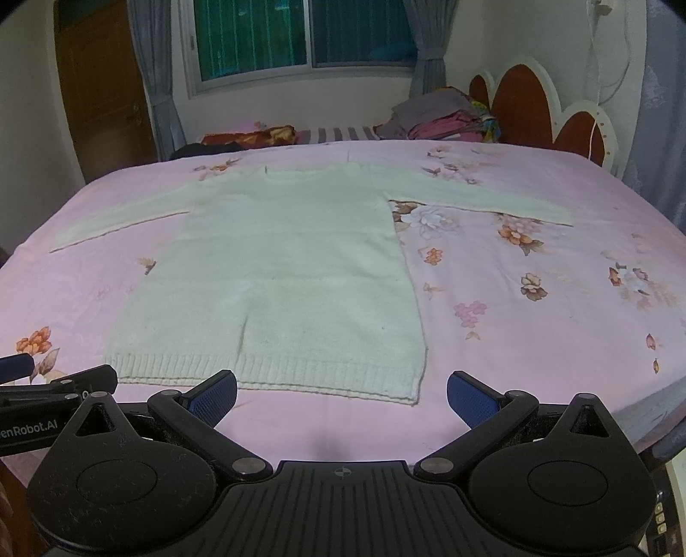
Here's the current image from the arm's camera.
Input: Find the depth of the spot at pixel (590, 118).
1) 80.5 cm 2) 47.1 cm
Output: 1
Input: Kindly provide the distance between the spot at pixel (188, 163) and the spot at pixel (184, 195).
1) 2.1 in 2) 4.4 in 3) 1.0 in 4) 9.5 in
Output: 4
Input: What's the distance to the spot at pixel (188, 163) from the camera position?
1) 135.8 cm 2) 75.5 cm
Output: 2
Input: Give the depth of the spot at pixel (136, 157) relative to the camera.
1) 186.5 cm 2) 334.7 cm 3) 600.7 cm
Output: 1
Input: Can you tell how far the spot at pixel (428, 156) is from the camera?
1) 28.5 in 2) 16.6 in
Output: 1
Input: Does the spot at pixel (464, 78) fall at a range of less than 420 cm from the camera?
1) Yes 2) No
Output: 1
